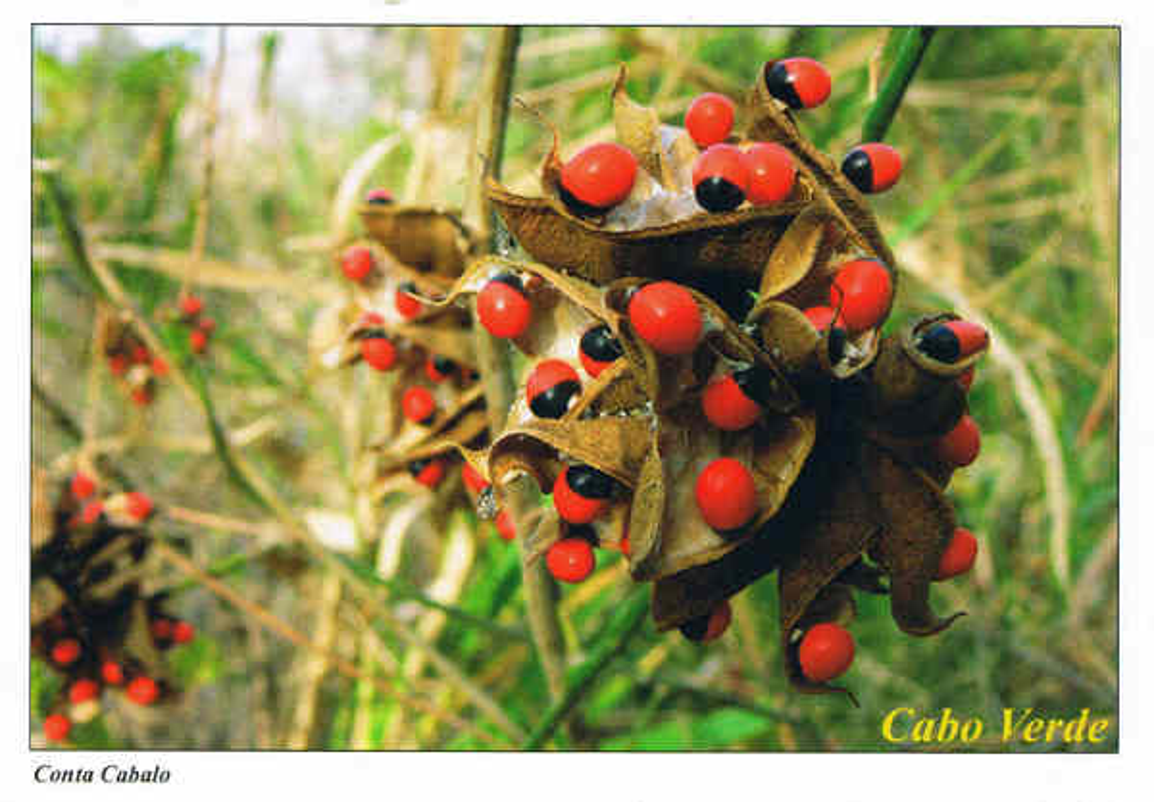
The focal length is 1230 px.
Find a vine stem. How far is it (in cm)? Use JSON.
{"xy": [499, 349], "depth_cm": 13.0}
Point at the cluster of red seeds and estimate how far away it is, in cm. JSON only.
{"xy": [685, 335], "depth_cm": 9.9}
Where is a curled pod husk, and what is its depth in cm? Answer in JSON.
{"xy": [639, 422], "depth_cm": 10.7}
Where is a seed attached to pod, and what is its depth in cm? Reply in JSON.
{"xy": [597, 179], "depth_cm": 10.6}
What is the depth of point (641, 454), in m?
0.106
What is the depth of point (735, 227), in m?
0.105
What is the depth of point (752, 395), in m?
0.102
